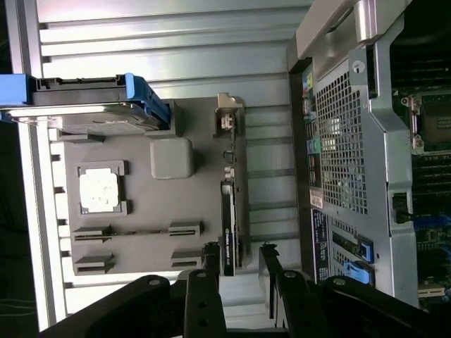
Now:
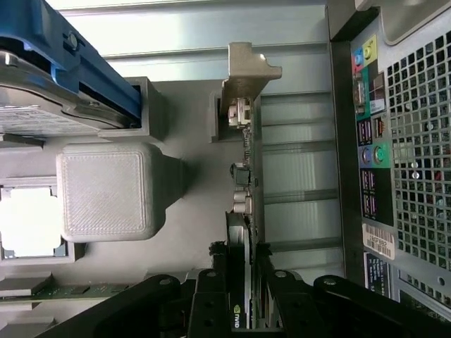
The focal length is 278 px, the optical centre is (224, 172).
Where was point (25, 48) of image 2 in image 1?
[141, 102]
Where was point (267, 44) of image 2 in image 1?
[248, 72]
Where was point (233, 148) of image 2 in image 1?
[225, 141]
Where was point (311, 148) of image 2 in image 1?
[278, 141]
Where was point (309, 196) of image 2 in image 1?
[276, 173]
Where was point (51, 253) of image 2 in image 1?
[112, 210]
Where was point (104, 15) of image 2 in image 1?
[141, 54]
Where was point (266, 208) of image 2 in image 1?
[249, 181]
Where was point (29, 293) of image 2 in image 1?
[100, 233]
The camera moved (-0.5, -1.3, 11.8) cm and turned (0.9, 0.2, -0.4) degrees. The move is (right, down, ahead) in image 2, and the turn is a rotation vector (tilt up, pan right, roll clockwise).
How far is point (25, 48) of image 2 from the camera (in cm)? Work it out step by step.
Match in image 1: (141, 102)
Lens distortion: small
Corrected for the turn = (141, 102) rotated by (-0.9, -0.2, 0.4) degrees = (141, 106)
Shift in x = 141 − 25 = 116 px
Pixels from centre = 141 − 224 = -83 px
Depth = (focal length × move right − pixels from centre × move ahead) / shift = (278 × (-0.5) − (-83) × 11.8) / 116 = (-139 − (-979.4)) / 116 = 840.4 / 116 = 7.2 cm
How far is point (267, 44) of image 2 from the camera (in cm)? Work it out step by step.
Match in image 1: (248, 72)
Lens distortion: small
Corrected for the turn = (248, 72) rotated by (-0.9, -0.2, 0.4) degrees = (248, 77)
Shift in y = 77 − 44 = 33 px
Pixels from centre = 77 − 172 = -95 px
Depth = (focal length × move down − pixels from centre × move ahead) / shift = (278 × (-1.3) − (-95) × 11.8) / 33 = (-361.4 − (-1121)) / 33 = 759.6 / 33 = 23.0 cm
